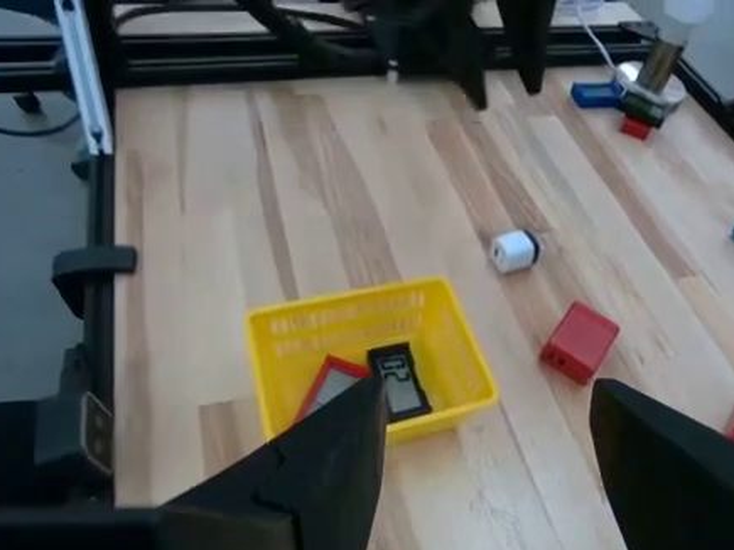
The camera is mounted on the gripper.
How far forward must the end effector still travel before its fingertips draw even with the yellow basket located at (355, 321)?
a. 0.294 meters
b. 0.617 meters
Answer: a
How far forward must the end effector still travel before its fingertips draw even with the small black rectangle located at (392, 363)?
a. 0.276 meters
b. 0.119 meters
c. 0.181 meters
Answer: a
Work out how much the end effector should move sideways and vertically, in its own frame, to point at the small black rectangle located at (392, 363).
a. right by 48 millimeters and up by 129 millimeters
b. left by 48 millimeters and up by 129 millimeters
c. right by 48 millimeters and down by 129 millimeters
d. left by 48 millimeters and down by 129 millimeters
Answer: d
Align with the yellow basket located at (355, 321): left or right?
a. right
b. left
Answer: b
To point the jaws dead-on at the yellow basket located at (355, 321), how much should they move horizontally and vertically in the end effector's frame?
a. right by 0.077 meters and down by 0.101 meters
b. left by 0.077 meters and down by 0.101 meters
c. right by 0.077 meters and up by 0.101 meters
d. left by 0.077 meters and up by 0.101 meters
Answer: b
